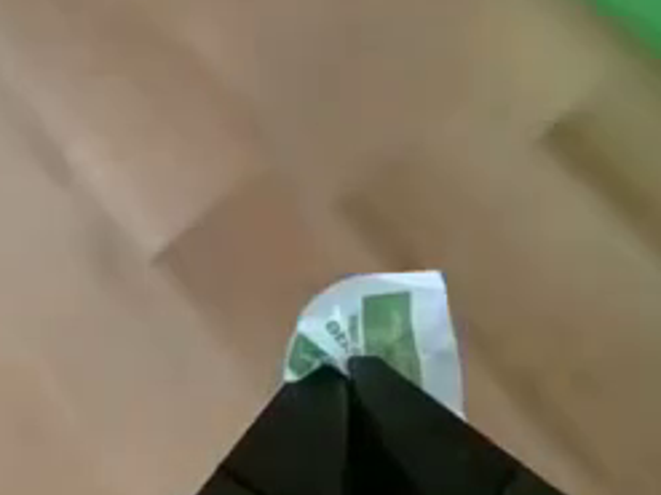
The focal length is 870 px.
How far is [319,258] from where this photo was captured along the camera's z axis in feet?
0.718

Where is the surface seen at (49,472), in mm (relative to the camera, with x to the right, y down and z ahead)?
(-70, 56, 211)

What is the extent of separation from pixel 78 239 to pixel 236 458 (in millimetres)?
163

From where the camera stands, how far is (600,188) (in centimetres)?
21.6

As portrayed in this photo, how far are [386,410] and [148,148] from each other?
160 mm

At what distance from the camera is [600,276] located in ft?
0.691

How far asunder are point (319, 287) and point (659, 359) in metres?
0.081

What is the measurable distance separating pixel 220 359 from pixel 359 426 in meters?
0.131

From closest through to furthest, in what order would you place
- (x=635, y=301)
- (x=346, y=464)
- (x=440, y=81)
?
(x=346, y=464) → (x=635, y=301) → (x=440, y=81)

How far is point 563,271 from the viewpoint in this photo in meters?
0.212

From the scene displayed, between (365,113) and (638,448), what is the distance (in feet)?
0.341

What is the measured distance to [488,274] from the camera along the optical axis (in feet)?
0.701

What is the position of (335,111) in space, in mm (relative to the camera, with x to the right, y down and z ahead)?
(1, -36, 229)

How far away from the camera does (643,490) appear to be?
19.7cm

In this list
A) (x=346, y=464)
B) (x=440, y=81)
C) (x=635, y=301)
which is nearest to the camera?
(x=346, y=464)

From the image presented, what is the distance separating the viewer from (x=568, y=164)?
21.9 cm

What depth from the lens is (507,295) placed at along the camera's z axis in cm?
21.2

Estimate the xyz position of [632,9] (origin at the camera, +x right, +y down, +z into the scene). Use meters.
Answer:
(0.074, -0.059, 0.218)

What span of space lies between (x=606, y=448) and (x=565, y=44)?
10.1cm

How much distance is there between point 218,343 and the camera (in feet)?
0.707

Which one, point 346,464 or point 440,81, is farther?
point 440,81

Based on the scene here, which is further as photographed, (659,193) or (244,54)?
(244,54)
